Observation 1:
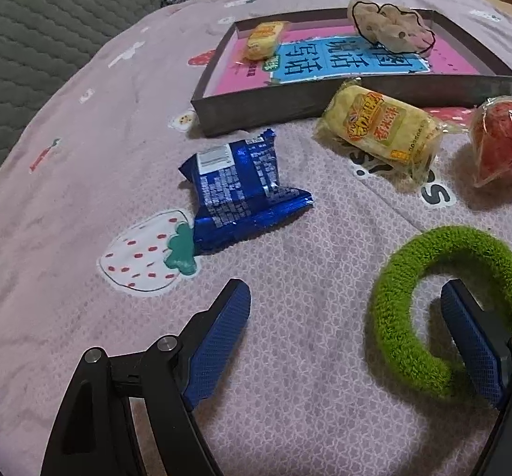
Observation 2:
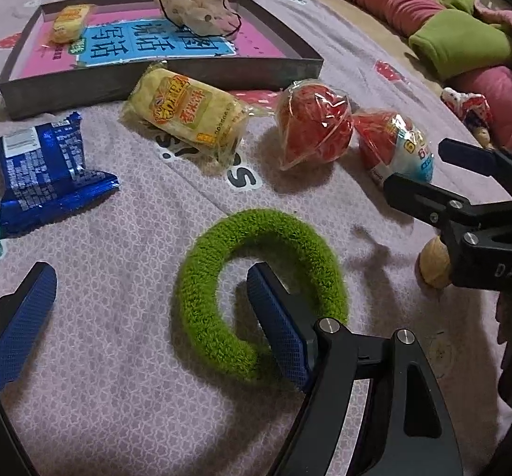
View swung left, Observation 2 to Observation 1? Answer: Yes
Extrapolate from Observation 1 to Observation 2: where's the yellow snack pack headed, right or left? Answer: Left
